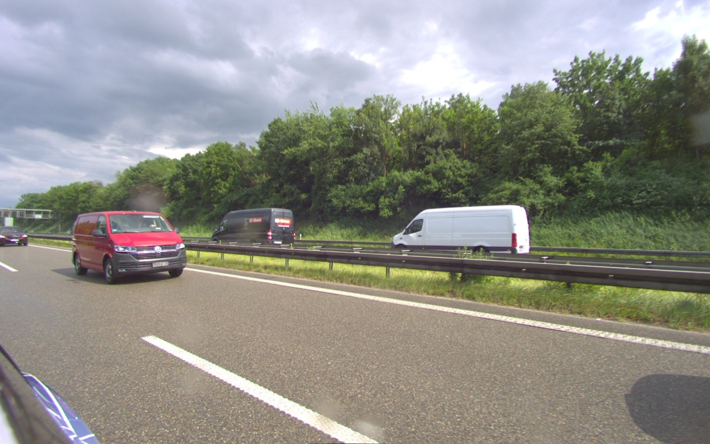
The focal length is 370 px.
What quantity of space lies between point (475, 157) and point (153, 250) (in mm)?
39638

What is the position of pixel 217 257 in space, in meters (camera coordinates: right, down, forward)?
(-6.09, 1.66, 17.07)

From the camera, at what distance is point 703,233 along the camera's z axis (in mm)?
23081

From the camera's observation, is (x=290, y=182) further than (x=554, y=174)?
Yes

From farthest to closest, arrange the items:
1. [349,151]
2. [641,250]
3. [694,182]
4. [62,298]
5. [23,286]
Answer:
1. [349,151]
2. [694,182]
3. [641,250]
4. [23,286]
5. [62,298]

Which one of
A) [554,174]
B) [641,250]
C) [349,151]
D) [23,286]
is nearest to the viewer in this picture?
[23,286]

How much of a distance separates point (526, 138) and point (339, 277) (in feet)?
99.7

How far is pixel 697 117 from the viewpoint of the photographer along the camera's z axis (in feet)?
101

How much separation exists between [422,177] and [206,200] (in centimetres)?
4614

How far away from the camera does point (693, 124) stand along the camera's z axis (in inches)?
1211

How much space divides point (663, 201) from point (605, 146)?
29.5 ft

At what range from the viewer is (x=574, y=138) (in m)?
31.9

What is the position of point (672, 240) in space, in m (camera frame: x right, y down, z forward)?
(20.58, 1.23, 23.48)

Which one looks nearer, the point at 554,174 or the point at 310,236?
the point at 310,236

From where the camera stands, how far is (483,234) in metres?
16.7

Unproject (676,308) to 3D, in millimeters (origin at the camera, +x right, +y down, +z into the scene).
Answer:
(4815, 1255, 5437)

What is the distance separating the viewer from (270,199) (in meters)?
62.3

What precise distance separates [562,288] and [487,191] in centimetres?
3082

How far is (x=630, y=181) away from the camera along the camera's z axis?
27893 millimetres

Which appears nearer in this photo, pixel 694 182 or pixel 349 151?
pixel 694 182

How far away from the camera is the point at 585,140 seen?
34006 millimetres

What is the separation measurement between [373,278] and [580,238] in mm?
9860

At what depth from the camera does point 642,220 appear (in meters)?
25.4
